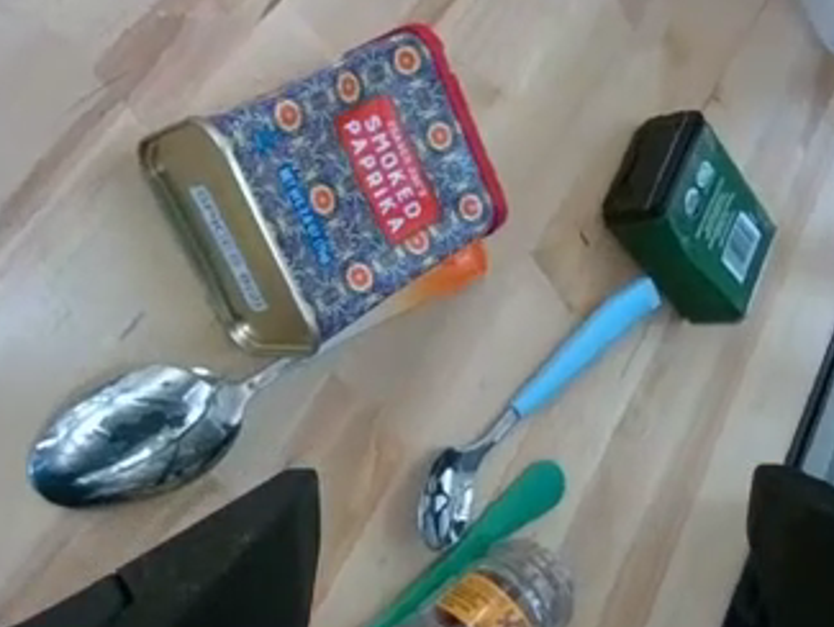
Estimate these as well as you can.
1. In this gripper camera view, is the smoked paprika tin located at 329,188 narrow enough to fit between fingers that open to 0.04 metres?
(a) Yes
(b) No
(b)
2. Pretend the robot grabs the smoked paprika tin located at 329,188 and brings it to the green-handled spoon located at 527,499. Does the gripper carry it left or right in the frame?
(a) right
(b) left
(a)
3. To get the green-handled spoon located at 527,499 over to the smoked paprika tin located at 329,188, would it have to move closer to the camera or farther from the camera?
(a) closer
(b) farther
(a)
